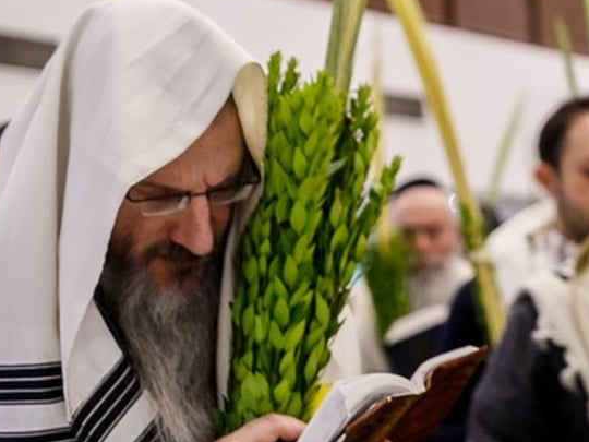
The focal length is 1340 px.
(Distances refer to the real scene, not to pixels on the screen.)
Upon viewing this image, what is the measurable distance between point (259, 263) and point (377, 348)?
9.03 ft

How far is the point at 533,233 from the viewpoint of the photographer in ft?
14.7

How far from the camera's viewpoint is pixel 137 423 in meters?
1.55

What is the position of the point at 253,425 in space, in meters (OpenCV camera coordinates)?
(-0.05, 0.23, 1.52)

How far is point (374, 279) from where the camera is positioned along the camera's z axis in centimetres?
430

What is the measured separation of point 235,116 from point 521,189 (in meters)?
12.1

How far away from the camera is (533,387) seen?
2483 mm

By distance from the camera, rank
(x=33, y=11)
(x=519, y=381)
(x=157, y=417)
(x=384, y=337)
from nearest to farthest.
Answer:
(x=157, y=417) < (x=519, y=381) < (x=384, y=337) < (x=33, y=11)

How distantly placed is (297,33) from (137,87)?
8.76m

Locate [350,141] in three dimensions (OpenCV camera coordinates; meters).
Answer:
(0.07, -0.10, 1.65)

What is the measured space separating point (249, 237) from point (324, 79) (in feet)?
0.69

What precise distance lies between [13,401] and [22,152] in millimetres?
302

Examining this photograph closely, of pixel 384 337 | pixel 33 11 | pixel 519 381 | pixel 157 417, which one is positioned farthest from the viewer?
pixel 33 11

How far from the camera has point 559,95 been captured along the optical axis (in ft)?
43.4

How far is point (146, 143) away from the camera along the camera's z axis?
5.14 ft

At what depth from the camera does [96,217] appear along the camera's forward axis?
1.55 meters

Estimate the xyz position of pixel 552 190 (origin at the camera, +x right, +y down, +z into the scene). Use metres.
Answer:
(0.64, -0.07, 3.36)

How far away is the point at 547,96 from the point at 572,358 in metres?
10.8

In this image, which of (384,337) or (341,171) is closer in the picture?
(341,171)

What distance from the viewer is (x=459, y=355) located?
58.9 inches

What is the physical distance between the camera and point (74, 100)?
5.41ft

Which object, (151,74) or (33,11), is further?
(33,11)

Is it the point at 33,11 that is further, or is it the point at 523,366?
the point at 33,11
